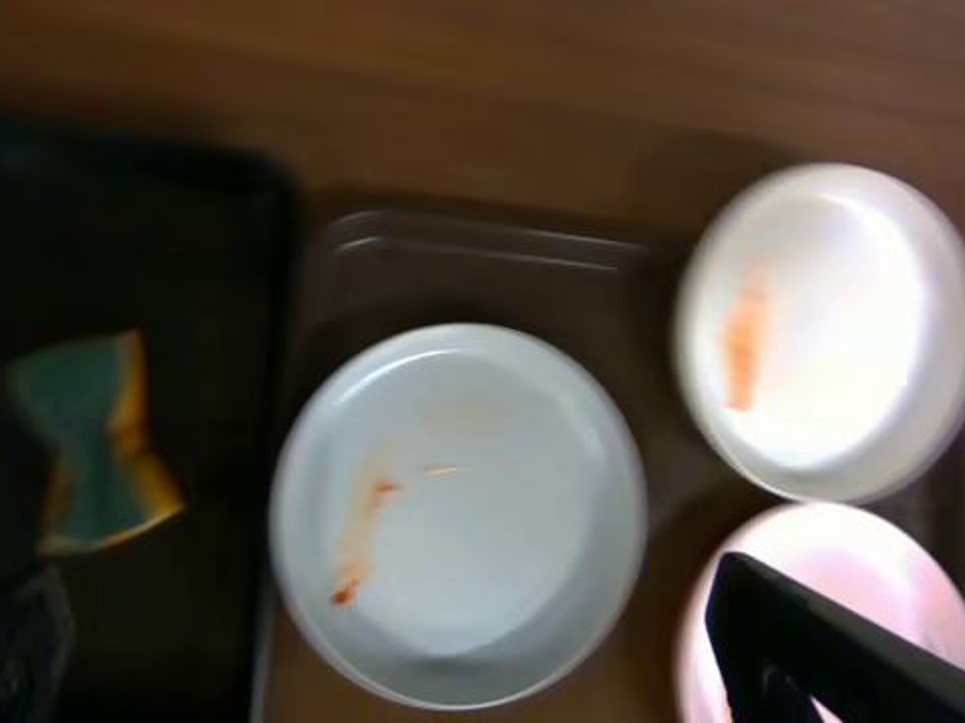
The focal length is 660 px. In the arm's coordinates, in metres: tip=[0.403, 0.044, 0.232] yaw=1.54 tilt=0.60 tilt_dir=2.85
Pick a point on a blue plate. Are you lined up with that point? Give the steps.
Blue plate: pixel (457, 513)
Going straight down, the gripper lands at: (309, 487)
Offset right in the image ≈ 0.076 m
Offset up in the image ≈ -0.015 m
Image right, in the arm's axes = (cos(yaw), sin(yaw)) = (cos(1.54), sin(1.54)) = (0.031, 1.000)
Image up, in the arm's axes = (-sin(yaw), cos(yaw)) = (-1.000, 0.031)
Move = offset right × image right + offset up × image up = 0.076 × (0.031, 1.000) + (-0.015) × (-1.000, 0.031) = (0.017, 0.076) m
Target = tip + move = (0.403, 0.044) + (0.017, 0.076) = (0.420, 0.120) m
Distance to move = √(0.017² + 0.076²) = 0.078 m
Lined up (within 0.02 m)? 0.078 ≥ 0.02, so no
